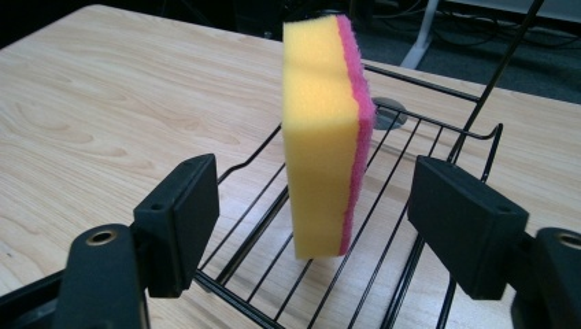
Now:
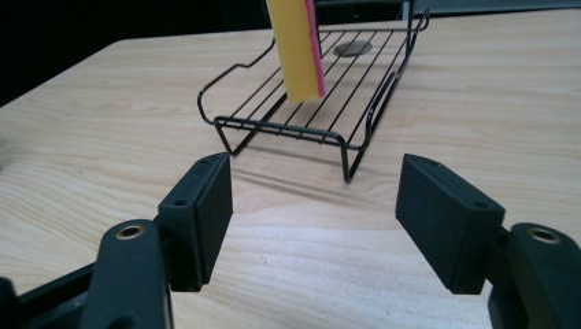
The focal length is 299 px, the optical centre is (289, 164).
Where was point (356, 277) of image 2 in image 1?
out of view
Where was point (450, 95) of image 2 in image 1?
hidden
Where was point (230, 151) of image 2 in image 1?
[207, 288]
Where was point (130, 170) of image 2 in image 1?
hidden
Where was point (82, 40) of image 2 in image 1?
out of view
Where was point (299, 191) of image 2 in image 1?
out of view
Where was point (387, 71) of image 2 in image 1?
hidden
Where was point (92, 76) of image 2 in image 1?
[51, 62]
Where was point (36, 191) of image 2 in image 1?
out of view
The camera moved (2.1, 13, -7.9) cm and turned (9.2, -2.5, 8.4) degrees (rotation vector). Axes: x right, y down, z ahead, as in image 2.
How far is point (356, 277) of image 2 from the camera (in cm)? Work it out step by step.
In image 1: out of view, so can't triangulate
Depth ≈ 16.6 cm
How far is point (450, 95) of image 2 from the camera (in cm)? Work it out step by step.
In image 1: hidden, so can't triangulate
Depth ≈ 26.8 cm
